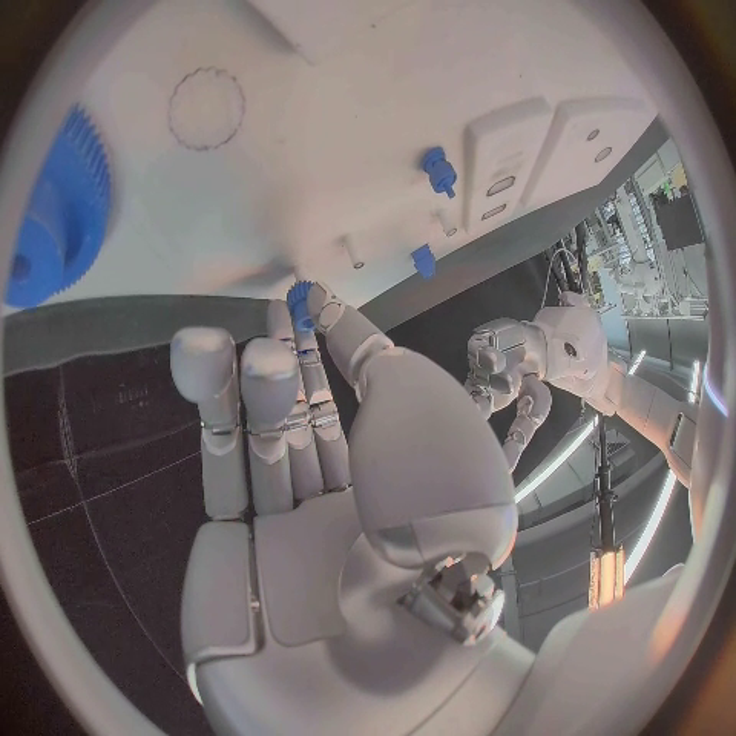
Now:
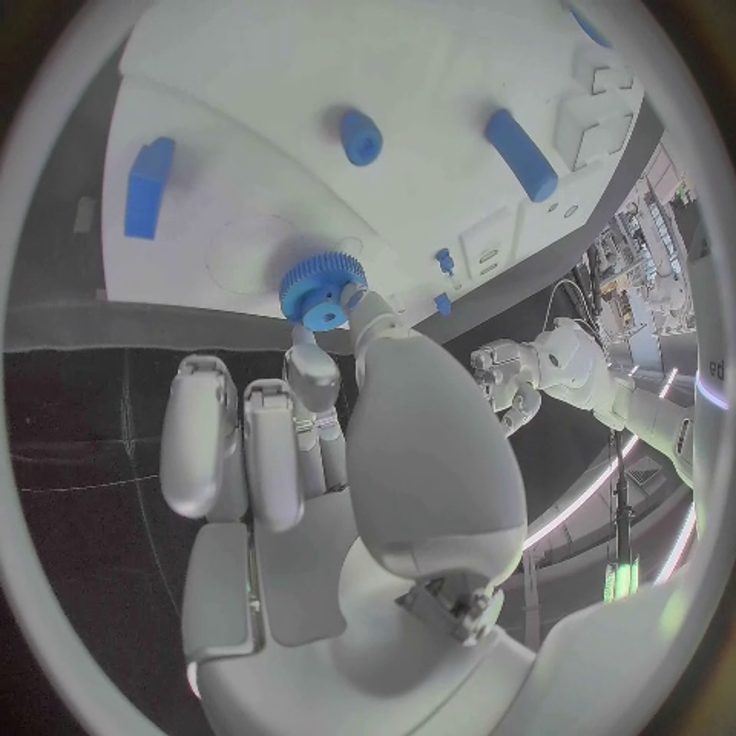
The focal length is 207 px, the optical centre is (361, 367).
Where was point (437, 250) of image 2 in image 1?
[427, 148]
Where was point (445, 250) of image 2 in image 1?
[440, 151]
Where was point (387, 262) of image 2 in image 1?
[322, 161]
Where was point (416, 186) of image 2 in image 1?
out of view
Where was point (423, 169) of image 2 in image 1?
out of view
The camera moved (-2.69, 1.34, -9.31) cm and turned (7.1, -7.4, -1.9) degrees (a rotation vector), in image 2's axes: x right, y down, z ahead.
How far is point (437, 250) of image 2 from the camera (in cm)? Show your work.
Same point in image 1: (427, 148)
Lens distortion: too large to triangulate
Estimated depth ~ 17.7 cm
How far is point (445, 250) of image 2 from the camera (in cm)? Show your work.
Same point in image 1: (440, 151)
Lens distortion: too large to triangulate
Estimated depth ~ 17.6 cm
